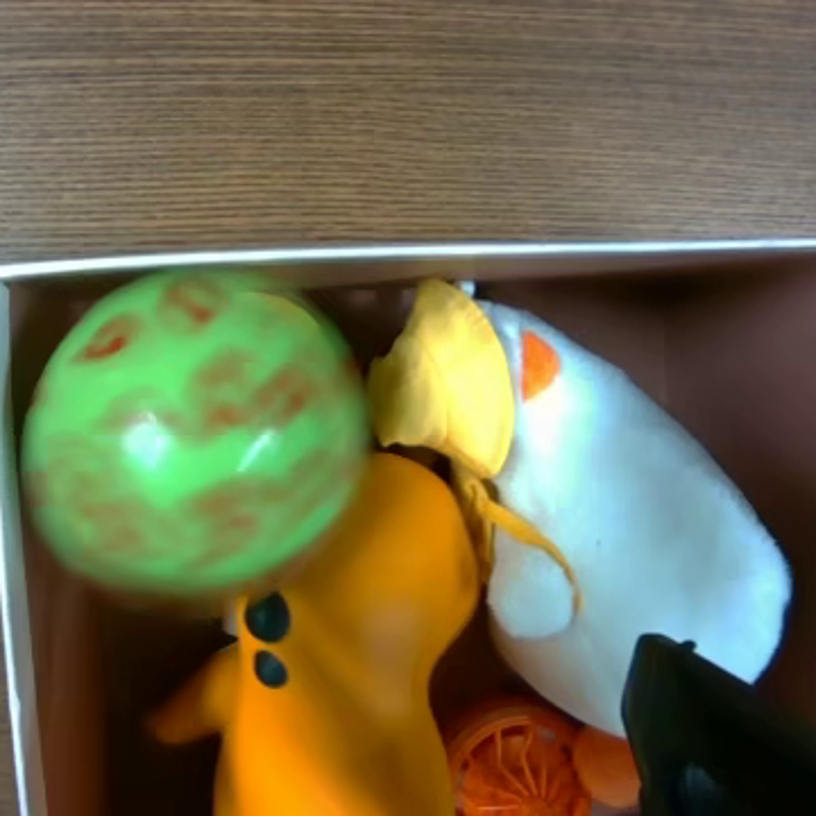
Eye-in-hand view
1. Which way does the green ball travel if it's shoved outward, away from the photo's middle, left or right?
Left.
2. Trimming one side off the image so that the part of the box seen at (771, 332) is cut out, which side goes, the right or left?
Right.
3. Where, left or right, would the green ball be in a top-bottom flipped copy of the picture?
Left.
